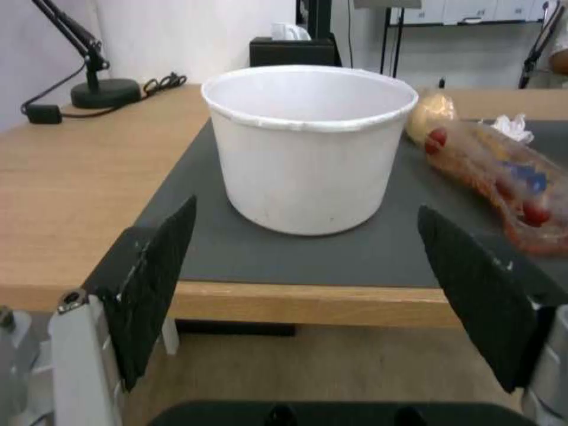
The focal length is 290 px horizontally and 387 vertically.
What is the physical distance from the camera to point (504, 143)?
0.338m

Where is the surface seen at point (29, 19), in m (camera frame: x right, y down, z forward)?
(-0.618, -0.353, 0.699)

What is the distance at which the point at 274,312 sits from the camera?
0.248m

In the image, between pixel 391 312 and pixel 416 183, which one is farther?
pixel 416 183

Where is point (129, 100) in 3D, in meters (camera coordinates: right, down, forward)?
(-0.344, -0.191, 0.645)

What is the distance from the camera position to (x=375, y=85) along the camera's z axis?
353 millimetres

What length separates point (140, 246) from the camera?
91mm

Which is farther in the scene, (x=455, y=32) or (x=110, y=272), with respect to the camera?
(x=455, y=32)

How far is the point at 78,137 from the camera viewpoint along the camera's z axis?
19.34 inches

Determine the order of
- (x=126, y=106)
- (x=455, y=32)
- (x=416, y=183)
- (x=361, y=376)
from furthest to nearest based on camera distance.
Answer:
(x=455, y=32) → (x=361, y=376) → (x=126, y=106) → (x=416, y=183)

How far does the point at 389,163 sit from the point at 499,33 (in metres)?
3.313

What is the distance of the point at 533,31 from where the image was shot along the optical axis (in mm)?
2667

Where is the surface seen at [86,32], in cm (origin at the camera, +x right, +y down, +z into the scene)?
(-42.2, -29.0, 61.4)

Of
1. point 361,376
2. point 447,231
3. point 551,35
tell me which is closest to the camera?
point 447,231

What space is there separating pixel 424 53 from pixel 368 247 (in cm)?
304.0

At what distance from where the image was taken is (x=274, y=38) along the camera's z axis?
2.311 feet

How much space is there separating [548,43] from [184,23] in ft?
7.097

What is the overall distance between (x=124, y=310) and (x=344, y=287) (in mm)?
193

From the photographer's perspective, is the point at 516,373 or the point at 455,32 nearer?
the point at 516,373

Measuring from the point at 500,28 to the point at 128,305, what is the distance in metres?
3.571

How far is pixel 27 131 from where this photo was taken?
508mm

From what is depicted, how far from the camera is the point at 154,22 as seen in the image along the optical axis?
759 mm

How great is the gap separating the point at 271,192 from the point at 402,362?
1.094 metres
